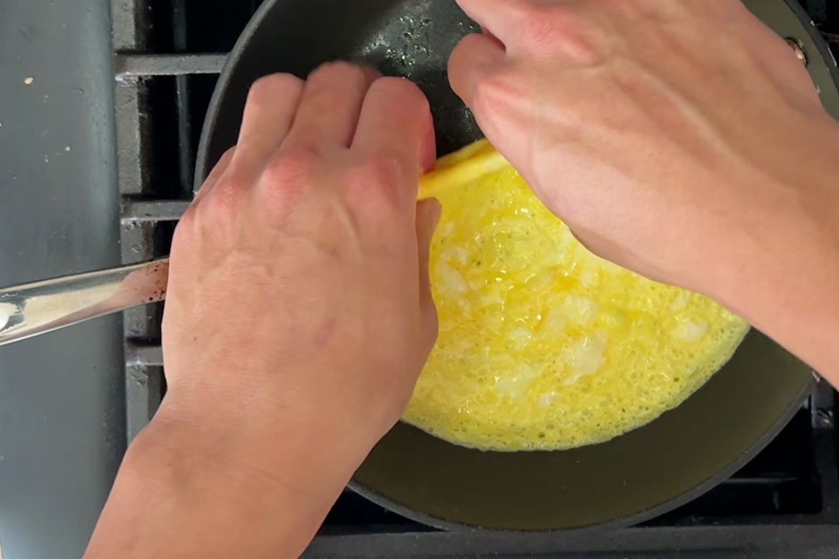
**Question:** What is the depth value of the black skillet at pixel 418,37?
a. 0.687 m
b. 1.007 m
**Answer:** a

**Question:** Work out how far the cooked egg in pan at pixel 547,324 is from the camera's viewpoint.
a. 0.674 m
b. 0.162 m
c. 1.374 m
d. 0.331 m
**Answer:** a

**Question:** Which is at a greater distance from the camera, pixel 363,529 or pixel 295,438?
a. pixel 295,438
b. pixel 363,529
**Answer:** b

**Question:** Is pixel 563,124 out past 1.2 m from the camera?
a. Yes
b. No
**Answer:** b

**Question:** Tell me how far it is between the black skillet at pixel 418,37 and the cooked egg in pan at pixel 547,324.
a. 0.221 m
b. 0.092 m
c. 0.342 m
d. 0.143 m
**Answer:** d

**Question:** Could you estimate how far pixel 317,359 is from the camera?
a. 0.555 m
b. 0.224 m
c. 0.352 m
d. 0.142 m
**Answer:** a

**Question:** Pixel 563,124 and pixel 295,438: distance?
a. 0.227 m
b. 0.153 m
**Answer:** b

